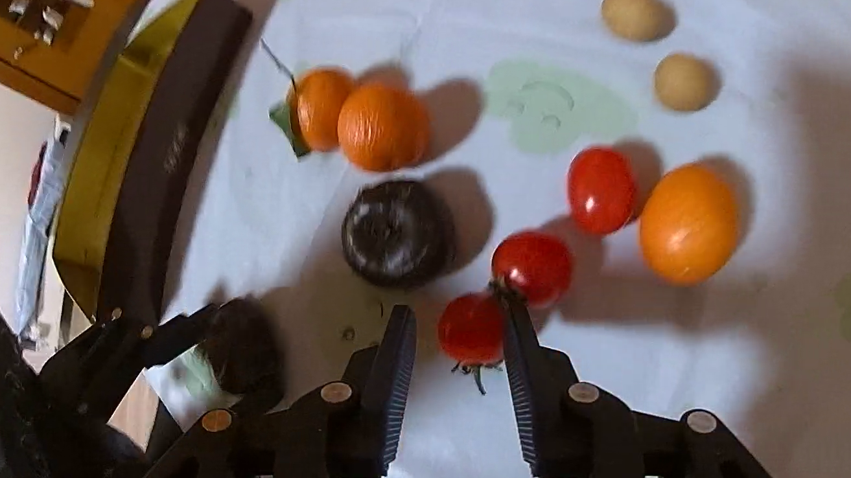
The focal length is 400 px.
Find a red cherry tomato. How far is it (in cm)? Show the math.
Pixel: (533, 262)
Edge pixels: (502, 241), (567, 289)
Size in pixels = √((567 − 502)² + (289 − 241)²) = 81 px
True size ≈ 2.7 cm
Distance = focal length × true size / size in pixels = 400 × 2.7 / 81 = 13.3 cm
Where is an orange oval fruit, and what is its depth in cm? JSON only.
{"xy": [691, 212], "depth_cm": 10.5}
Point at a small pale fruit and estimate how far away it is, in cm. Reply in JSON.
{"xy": [684, 81], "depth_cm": 12.7}
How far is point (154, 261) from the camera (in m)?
0.22
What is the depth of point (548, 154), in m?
0.16
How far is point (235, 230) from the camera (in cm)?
20.8
